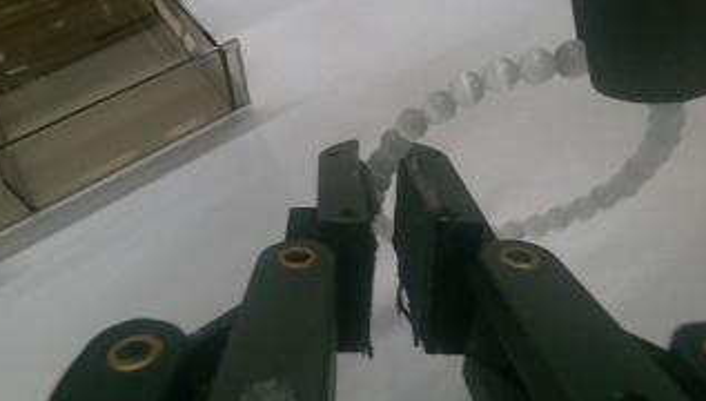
Where along the depth axis is the spot at (x=540, y=112), counting from the camera?
Answer: About 183mm
How far does the camera sit from the spot at (x=76, y=21)?
Answer: About 190mm
The spot at (x=615, y=310) is how far from the camera?
Answer: About 146mm
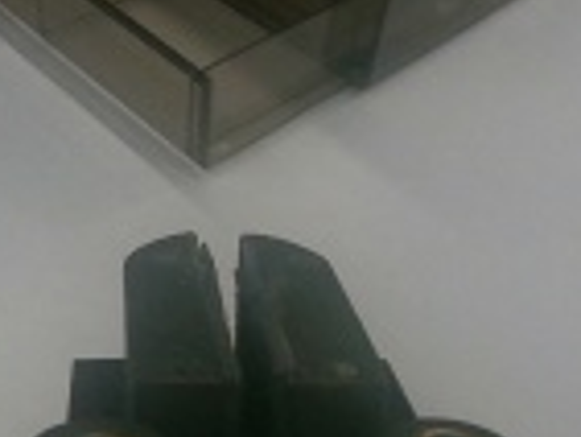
Where along the depth axis is the spot at (x=377, y=426), counting from the camera?
Answer: About 79mm
How far does the camera sit from the spot at (x=475, y=270)?
Answer: About 243mm
The spot at (x=47, y=360) is how far from the camera?
Answer: About 205mm
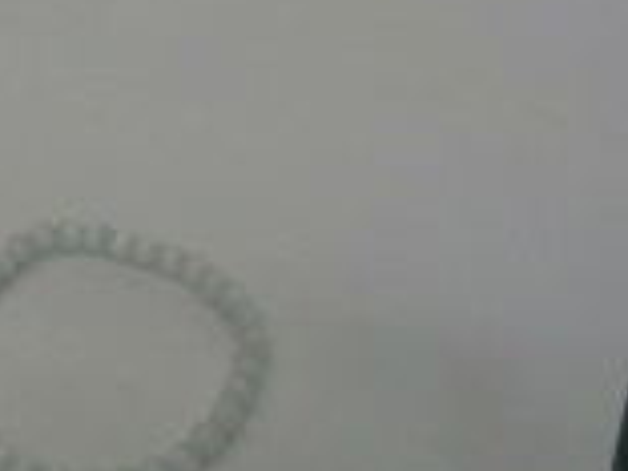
Where along the depth axis is the spot at (x=171, y=432), counting from the camera?
Answer: About 158mm
How far does the camera sit from the spot at (x=501, y=396)?
Answer: About 173mm
The spot at (x=452, y=82) is how far from the camera?
Answer: About 236mm
